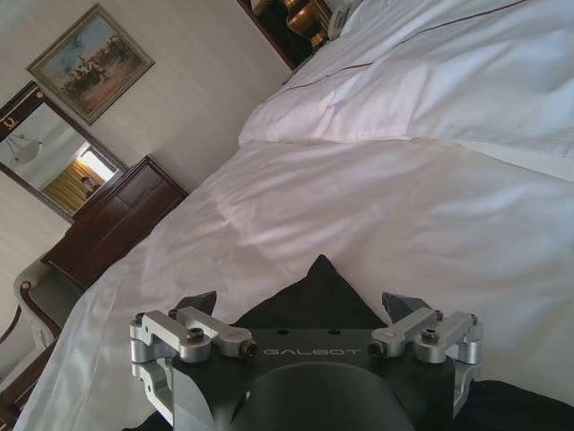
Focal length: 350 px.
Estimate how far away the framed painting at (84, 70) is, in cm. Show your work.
Real size ≈ 80.3 cm
Endpoints: (57, 97), (124, 32)
Size in the image = √((124 − 57)² + (97 − 32)²) = 93 px
Depth = focal length × real size ÷ size in the image = 350 × 80.3 ÷ 93 = 302.2 cm
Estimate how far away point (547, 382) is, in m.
0.187
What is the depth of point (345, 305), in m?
0.329
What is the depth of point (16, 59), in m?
2.845
